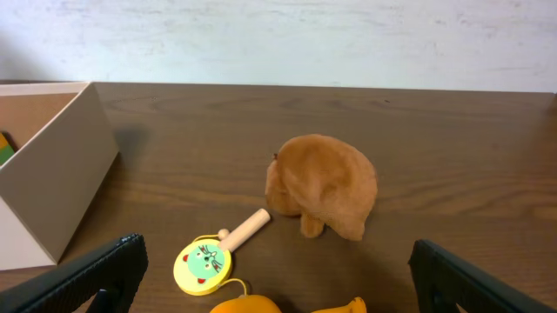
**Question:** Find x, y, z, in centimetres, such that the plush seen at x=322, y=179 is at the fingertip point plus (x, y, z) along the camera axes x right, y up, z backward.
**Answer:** [4.1, 1.4, -15.1]

